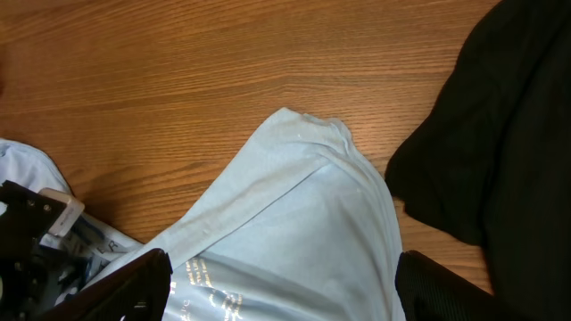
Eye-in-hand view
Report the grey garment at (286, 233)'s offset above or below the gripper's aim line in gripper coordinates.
Down: 15.0 centimetres.
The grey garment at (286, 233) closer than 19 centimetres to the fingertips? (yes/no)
No.
